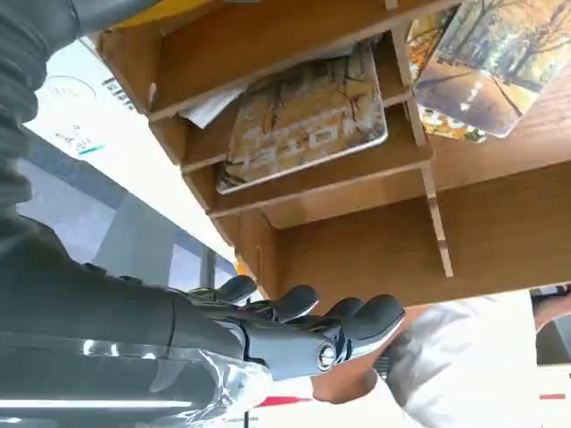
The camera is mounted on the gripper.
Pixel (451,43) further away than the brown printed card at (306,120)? Yes
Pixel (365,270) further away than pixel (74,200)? No
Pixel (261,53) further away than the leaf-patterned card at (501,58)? No
